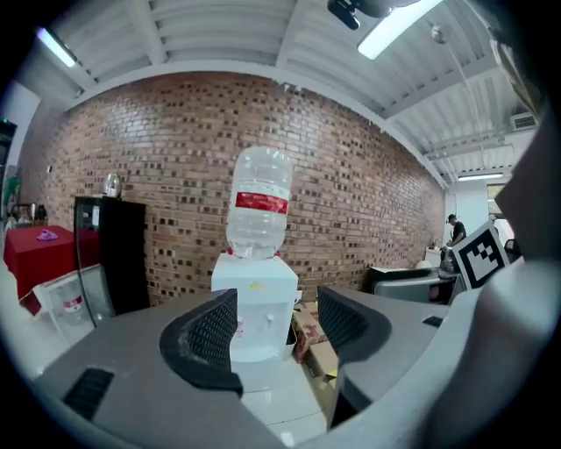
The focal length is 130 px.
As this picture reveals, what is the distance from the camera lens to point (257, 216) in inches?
17.50

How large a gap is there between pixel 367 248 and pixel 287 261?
3.149ft

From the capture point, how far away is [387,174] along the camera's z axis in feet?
4.46

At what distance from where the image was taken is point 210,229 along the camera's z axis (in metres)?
0.90

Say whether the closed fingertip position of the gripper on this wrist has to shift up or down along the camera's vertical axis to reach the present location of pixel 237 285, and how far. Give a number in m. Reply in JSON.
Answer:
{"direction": "down", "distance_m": 0.146}

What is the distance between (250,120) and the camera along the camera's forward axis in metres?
0.91

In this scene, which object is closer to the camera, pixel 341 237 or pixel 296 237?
pixel 296 237

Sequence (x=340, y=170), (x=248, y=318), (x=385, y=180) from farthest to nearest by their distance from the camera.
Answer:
(x=385, y=180)
(x=340, y=170)
(x=248, y=318)

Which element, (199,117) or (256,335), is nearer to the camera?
(256,335)

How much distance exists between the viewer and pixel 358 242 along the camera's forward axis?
1.27 metres

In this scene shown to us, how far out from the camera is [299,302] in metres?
1.11

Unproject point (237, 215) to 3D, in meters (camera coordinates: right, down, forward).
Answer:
(-0.147, -0.029, 0.448)

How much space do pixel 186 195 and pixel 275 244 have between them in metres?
0.80

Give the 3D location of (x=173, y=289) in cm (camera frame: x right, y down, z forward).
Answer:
(-87.2, 54.3, 83.5)

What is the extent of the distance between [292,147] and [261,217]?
860 millimetres

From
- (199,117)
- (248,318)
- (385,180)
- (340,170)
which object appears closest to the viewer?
(248,318)

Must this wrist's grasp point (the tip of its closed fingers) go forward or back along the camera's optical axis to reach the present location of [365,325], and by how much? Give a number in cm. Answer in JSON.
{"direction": "back", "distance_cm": 6.2}

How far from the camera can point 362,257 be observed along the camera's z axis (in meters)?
1.30

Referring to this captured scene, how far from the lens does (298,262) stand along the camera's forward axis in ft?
3.60

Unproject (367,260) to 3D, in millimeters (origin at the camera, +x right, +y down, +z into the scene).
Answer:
(1008, 421, 1326)

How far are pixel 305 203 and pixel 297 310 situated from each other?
0.91 m

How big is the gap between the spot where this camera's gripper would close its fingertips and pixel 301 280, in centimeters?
112.1

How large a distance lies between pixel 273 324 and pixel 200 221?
0.82m

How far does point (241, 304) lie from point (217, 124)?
3.980 feet

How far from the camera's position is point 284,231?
21.12 inches

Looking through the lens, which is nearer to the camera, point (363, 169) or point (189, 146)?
point (189, 146)

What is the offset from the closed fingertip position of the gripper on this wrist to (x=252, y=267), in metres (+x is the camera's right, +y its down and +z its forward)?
(-0.103, 0.103, 0.334)
